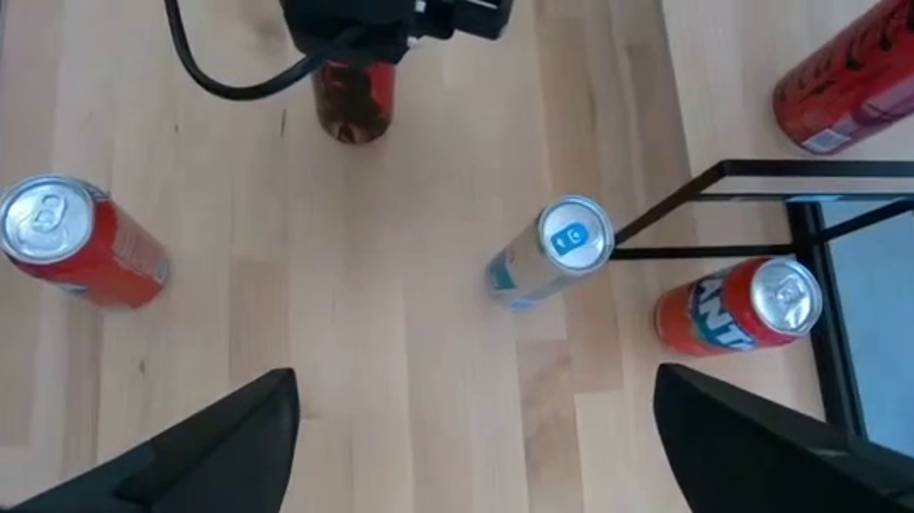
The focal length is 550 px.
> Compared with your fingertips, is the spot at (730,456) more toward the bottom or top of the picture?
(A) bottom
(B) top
A
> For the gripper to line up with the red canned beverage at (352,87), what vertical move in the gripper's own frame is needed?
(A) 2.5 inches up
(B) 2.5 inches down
A
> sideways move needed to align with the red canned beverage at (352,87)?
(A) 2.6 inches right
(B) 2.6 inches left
B
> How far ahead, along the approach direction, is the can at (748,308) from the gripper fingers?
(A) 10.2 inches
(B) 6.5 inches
A
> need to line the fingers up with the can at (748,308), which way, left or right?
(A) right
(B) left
A
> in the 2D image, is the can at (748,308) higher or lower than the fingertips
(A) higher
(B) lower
A
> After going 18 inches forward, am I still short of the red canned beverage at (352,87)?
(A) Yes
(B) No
B
